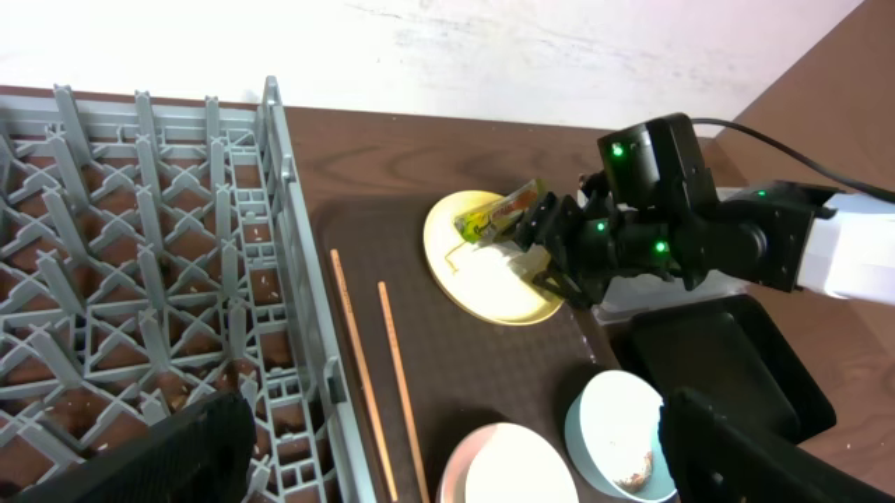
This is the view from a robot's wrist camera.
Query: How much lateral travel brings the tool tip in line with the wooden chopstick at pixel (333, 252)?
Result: 11.9 cm left
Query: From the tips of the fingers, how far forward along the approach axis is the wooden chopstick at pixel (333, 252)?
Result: Roughly 34.4 cm
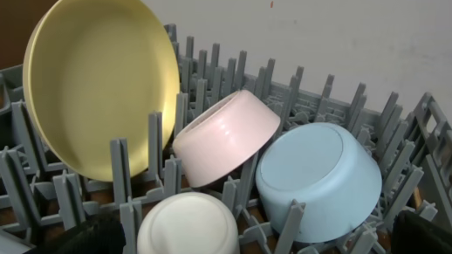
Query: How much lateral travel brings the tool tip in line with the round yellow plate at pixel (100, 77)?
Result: 14.8 cm left
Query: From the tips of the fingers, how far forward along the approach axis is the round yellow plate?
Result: Roughly 19.6 cm
